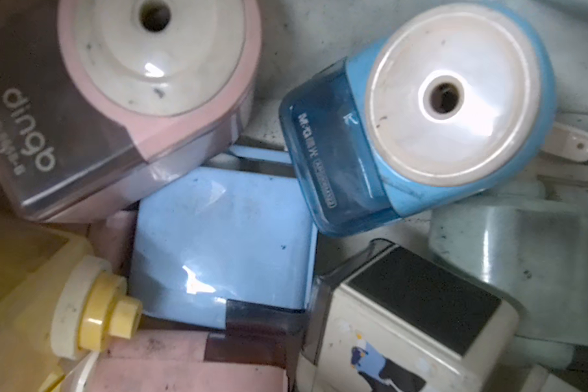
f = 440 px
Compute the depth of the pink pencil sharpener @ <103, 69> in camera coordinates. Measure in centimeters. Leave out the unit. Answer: 12.3
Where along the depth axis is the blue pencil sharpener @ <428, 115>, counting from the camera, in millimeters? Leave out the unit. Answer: 131
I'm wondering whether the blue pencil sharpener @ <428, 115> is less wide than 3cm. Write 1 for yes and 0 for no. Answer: 0
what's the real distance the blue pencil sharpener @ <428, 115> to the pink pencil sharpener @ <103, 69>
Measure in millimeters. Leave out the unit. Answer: 95
